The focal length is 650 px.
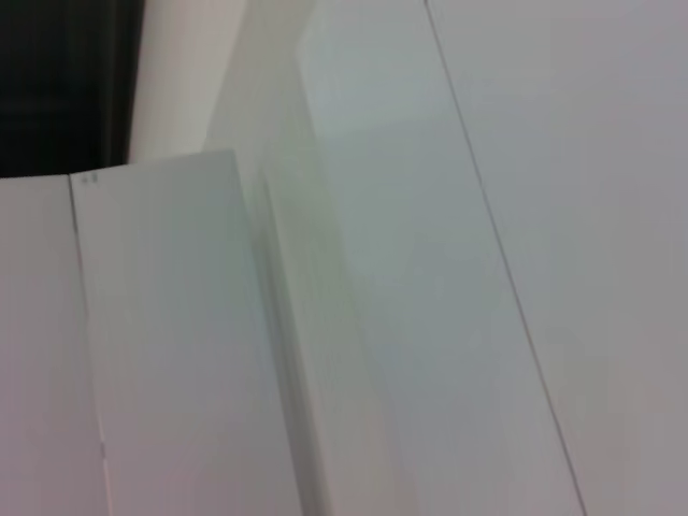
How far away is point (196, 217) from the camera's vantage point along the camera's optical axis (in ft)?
4.822

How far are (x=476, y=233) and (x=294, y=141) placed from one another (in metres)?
0.603

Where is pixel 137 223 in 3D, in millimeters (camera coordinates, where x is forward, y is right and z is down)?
(1460, -478, -84)

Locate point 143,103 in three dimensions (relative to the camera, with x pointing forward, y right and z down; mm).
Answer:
(3243, -1028, -776)

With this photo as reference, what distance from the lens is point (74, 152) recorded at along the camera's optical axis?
15.012 feet

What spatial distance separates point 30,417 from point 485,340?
1.008 metres

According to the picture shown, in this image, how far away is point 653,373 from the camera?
1.680ft

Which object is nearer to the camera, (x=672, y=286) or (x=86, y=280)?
(x=672, y=286)

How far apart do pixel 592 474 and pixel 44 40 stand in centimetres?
433.5

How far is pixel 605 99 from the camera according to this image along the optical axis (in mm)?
525

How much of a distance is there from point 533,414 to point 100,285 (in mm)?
1048

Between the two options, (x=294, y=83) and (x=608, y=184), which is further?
(x=294, y=83)

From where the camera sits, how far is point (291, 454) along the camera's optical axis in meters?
1.369

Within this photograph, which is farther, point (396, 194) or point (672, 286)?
point (396, 194)

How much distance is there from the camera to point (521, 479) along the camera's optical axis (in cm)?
67.0

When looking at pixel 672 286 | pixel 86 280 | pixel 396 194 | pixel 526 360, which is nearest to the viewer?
pixel 672 286

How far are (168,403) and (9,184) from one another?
613mm

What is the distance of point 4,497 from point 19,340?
304 mm

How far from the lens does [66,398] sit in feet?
4.343

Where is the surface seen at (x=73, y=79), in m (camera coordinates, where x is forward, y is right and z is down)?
(4.263, -1.801, -1.178)

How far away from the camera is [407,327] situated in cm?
85.7

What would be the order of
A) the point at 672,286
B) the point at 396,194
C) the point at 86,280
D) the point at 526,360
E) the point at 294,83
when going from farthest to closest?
the point at 86,280 > the point at 294,83 > the point at 396,194 > the point at 526,360 > the point at 672,286

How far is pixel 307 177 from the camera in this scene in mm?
1167
